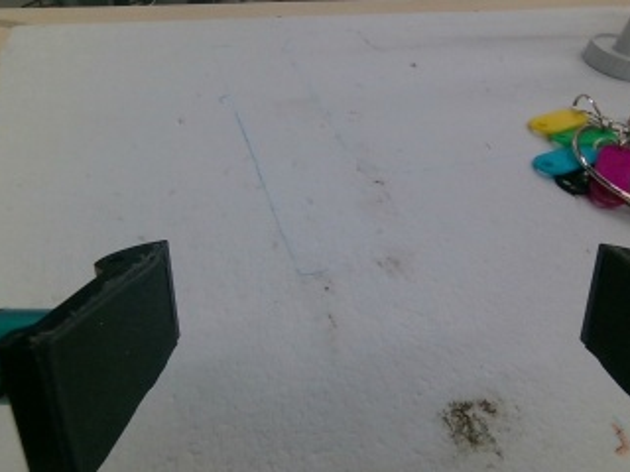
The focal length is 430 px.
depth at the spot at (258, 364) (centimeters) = 16
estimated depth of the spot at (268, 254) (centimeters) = 20
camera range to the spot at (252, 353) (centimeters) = 16
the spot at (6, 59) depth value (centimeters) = 28
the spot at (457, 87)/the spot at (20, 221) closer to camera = spot at (20, 221)
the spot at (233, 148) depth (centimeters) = 24
